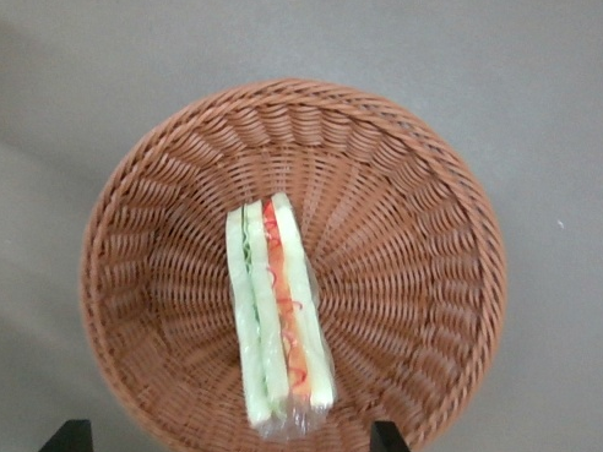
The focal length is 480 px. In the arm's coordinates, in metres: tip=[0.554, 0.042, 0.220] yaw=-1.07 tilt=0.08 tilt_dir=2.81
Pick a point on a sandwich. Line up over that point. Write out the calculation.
Sandwich: pixel (278, 319)
Going straight down, the gripper lands at: (262, 315)
Error right in the image ≈ 0.010 m
Error up in the image ≈ -0.002 m
Image right, in the arm's axes = (cos(yaw), sin(yaw)) = (cos(-1.07), sin(-1.07)) = (0.480, -0.877)
Image up, in the arm's axes = (-sin(yaw), cos(yaw)) = (0.877, 0.480)
Move = error right · image right + error up · image up = 0.010 · (0.480, -0.877) + (-0.002) · (0.877, 0.480) = (0.003, -0.010) m
Target = tip + move = (0.554, 0.042) + (0.003, -0.010) = (0.557, 0.032) m
Length of the move = √(0.003² + (-0.010)²) = 0.010 m
Lined up before moving (within 0.02 m)? 0.010 < 0.02, so yes
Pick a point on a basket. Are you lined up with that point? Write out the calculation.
Basket: pixel (414, 221)
Going straight down, the gripper lands at: (262, 315)
Error right in the image ≈ 0.108 m
Error up in the image ≈ 0.048 m
Image right, in the arm's axes = (cos(yaw), sin(yaw)) = (cos(-1.07), sin(-1.07)) = (0.480, -0.877)
Image up, in the arm's axes = (-sin(yaw), cos(yaw)) = (0.877, 0.480)
Move = error right · image right + error up · image up = 0.108 · (0.480, -0.877) + 0.048 · (0.877, 0.480) = (0.094, -0.072) m
Target = tip + move = (0.554, 0.042) + (0.094, -0.072) = (0.648, -0.030) m
Length of the move = √(0.094² + (-0.072)²) = 0.118 m
Lined up (within 0.02 m)? 0.118 ≥ 0.02, so no
